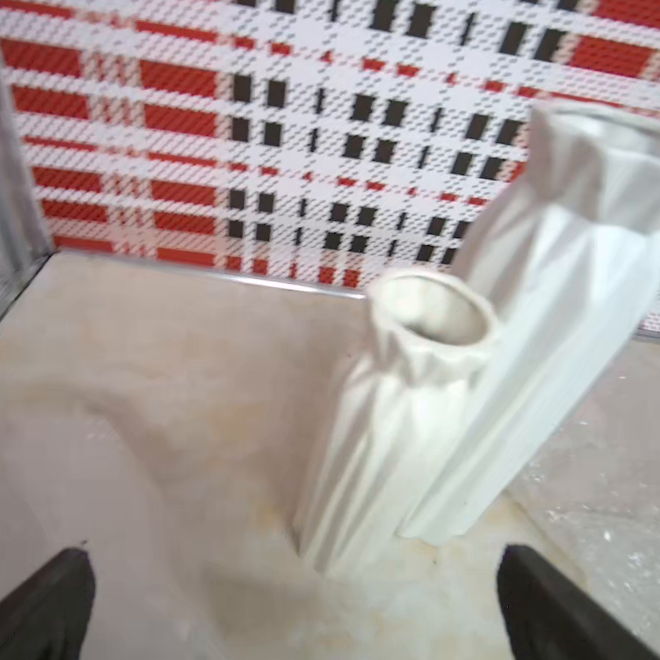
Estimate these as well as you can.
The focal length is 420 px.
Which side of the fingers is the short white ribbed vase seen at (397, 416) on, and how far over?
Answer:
4.0 cm to the right.
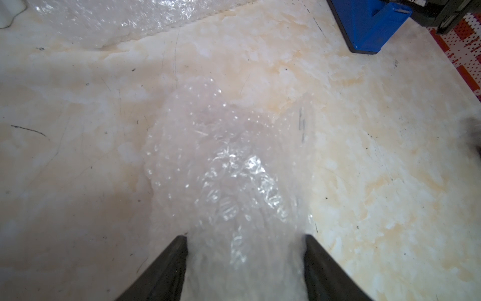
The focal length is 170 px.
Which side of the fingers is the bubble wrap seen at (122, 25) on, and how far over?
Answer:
11.5 cm to the left.
